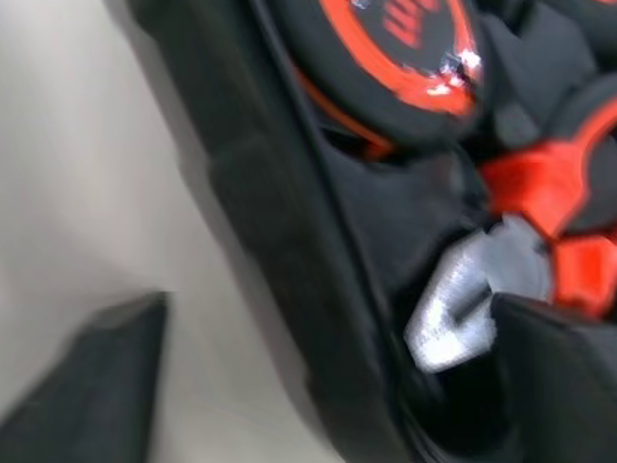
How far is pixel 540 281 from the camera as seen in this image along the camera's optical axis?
0.131 meters

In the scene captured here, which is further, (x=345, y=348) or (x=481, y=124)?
(x=481, y=124)

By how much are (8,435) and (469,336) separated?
8.0 cm

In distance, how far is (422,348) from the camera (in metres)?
0.104

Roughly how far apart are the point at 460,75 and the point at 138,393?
0.090 m

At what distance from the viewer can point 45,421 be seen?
2.60 inches

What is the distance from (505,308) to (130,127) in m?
0.075

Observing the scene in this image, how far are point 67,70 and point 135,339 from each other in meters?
0.050

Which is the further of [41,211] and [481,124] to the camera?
[481,124]

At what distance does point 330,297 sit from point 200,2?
0.177ft

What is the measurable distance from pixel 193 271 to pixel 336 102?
0.040 metres

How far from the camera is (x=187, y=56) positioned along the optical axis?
10.7 cm

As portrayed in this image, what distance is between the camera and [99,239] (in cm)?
9.9

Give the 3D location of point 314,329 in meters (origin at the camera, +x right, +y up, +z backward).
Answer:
(0.001, -0.018, -0.105)

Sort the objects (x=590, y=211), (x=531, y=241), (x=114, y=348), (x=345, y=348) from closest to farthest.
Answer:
(x=114, y=348) < (x=345, y=348) < (x=531, y=241) < (x=590, y=211)

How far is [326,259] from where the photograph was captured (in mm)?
98

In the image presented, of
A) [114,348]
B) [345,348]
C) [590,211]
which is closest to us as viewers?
[114,348]

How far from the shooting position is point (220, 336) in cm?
10.8

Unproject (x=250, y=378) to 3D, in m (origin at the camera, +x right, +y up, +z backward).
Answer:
(-0.011, -0.028, -0.110)

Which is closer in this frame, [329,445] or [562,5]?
[329,445]

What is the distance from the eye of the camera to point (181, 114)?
11.6 centimetres

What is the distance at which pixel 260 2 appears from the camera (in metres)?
0.102

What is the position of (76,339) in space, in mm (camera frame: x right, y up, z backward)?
(-34, -16, -84)
